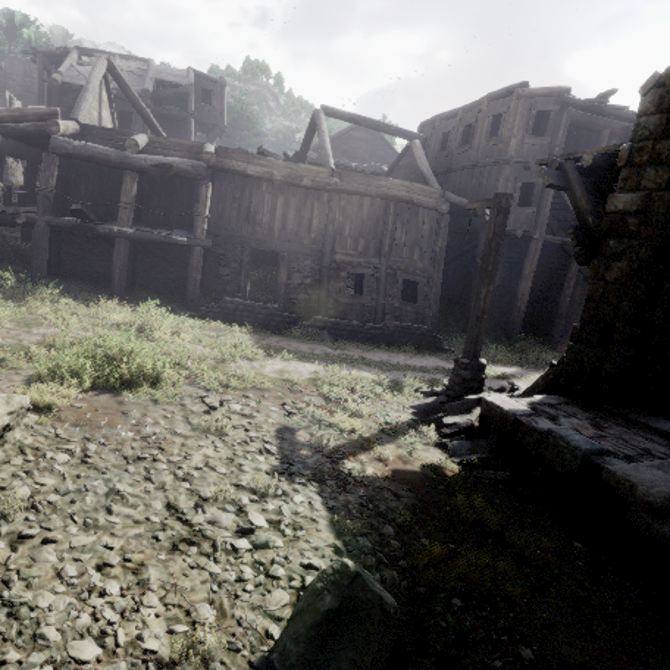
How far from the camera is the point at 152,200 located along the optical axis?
16.8m

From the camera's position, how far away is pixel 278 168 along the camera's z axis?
17858mm

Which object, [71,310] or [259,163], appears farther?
[259,163]

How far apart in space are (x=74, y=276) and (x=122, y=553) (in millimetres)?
14670

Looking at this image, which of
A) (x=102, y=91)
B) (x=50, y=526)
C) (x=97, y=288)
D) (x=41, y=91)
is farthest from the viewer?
(x=41, y=91)

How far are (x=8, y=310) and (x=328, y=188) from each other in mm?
11894

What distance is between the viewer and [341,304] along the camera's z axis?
63.8 feet

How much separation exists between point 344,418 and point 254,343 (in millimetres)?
4925

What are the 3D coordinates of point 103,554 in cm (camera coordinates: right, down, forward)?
(-218, 207, 420)

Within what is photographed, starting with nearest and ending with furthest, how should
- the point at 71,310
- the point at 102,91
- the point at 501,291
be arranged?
the point at 71,310
the point at 102,91
the point at 501,291

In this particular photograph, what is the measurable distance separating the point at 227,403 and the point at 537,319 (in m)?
21.3

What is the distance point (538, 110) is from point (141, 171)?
1628 centimetres

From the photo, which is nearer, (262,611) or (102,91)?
(262,611)

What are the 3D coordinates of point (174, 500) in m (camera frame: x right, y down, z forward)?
(-1.86, 1.92, 5.24)

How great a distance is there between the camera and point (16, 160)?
40209 mm

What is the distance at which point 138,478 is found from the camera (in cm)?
549

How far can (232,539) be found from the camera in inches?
190

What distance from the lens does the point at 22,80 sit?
44.5 m

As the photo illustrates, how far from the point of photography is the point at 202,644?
11.6 feet

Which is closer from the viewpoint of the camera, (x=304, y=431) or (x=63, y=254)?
(x=304, y=431)

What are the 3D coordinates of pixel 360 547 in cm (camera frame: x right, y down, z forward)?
(29, 241, 521)

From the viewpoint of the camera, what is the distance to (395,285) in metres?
20.0

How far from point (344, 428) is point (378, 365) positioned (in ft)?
16.0
